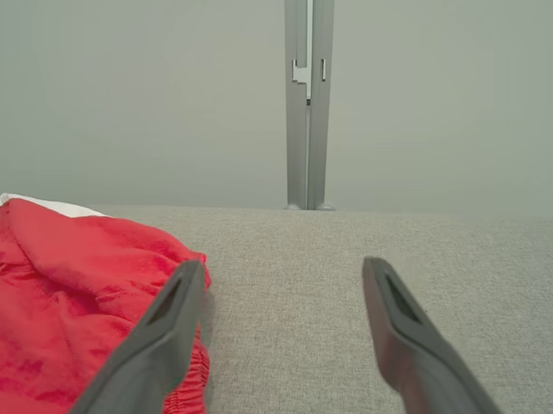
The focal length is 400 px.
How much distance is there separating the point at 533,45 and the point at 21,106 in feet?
2.980

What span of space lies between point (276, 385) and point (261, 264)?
0.130 m

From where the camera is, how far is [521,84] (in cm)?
67.4

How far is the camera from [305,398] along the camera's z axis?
22.7 cm

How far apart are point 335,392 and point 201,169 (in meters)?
0.615

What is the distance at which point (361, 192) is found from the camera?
2.564 ft

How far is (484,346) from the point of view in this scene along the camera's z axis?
26.5 cm

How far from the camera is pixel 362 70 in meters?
0.694

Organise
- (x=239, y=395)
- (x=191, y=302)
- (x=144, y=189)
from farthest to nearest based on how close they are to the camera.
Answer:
(x=144, y=189), (x=239, y=395), (x=191, y=302)

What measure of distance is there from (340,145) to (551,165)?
1.227 feet

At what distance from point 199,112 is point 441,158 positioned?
1.463ft

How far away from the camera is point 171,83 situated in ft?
2.381

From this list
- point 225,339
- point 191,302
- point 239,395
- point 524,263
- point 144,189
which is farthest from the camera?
point 144,189

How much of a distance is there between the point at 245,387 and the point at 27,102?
0.769 meters

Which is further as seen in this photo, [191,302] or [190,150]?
[190,150]

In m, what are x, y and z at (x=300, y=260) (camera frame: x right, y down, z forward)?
(0.022, 0.049, 0.360)

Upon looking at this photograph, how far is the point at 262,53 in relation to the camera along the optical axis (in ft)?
2.272

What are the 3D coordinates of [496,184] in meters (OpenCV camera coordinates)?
(0.405, -0.041, 0.746)

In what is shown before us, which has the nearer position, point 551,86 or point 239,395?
point 239,395

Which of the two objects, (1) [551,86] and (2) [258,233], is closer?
(2) [258,233]

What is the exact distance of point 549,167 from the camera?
2.368ft

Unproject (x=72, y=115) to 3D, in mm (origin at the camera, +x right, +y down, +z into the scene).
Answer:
(-389, -174, 768)

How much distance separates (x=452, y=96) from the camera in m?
0.694
